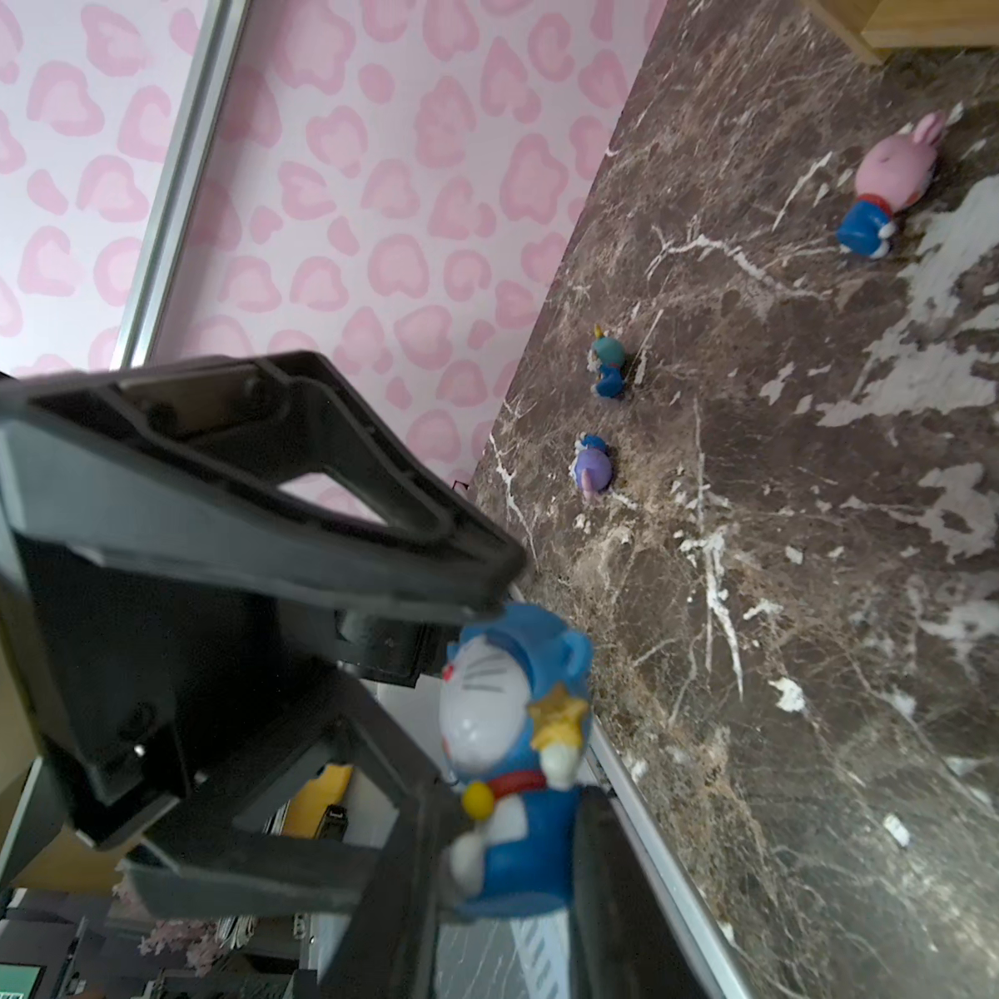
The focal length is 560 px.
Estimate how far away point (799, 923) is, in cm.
20.0
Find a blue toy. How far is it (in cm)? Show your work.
Position in the image: (515, 695)
Edge pixels: (447, 758), (579, 763)
Size in pixels = sqrt((579 - 447)^2 + (763 - 758)^2) = 132 px
True size: about 2.1 cm
Depth = focal length * true size / size in pixels = 560 * 2.1 / 132 = 8.9 cm
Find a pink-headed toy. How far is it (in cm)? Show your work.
Position in the image: (898, 164)
Edge pixels: (862, 161), (921, 196)
Size in pixels = sqrt((921 - 862)^2 + (196 - 161)^2) = 69 px
True size: about 2.8 cm
Depth = focal length * true size / size in pixels = 560 * 2.8 / 69 = 22.7 cm
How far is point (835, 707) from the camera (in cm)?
21.2
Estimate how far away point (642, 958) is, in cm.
6.1
